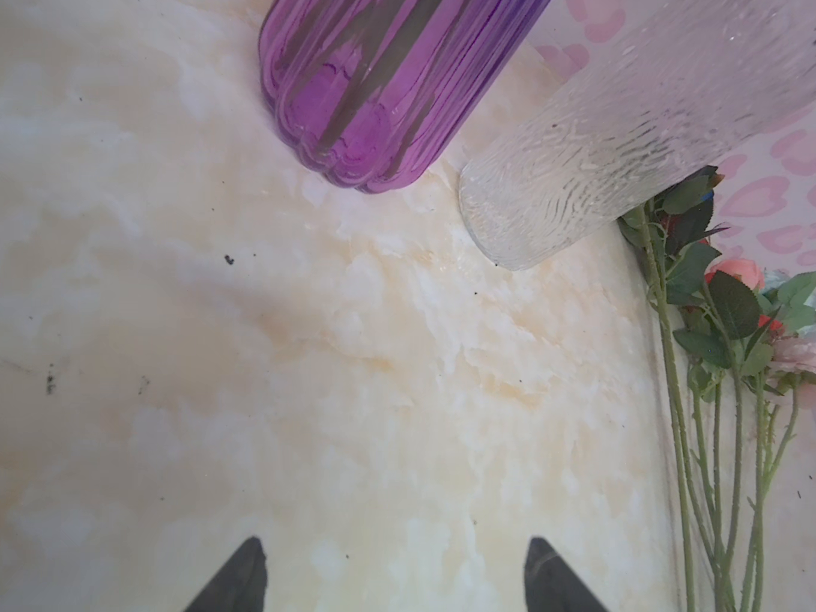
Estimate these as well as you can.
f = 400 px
**Question:** The thin green flower stem at column 689, row 579 would fall on which page of a book spread, right or left, if the image is printed mirrored?
(a) left
(b) right
**Answer:** a

**Question:** If the wrist turned the camera away from the vase at column 757, row 39, would it be turning left or right?
(a) left
(b) right
**Answer:** a

**Question:** If a sensor reports each object's distance from the lens in meters, which reading would be lower, the vase at column 757, row 39 or the thin green flower stem at column 689, row 579?
(a) the thin green flower stem
(b) the vase
**Answer:** b

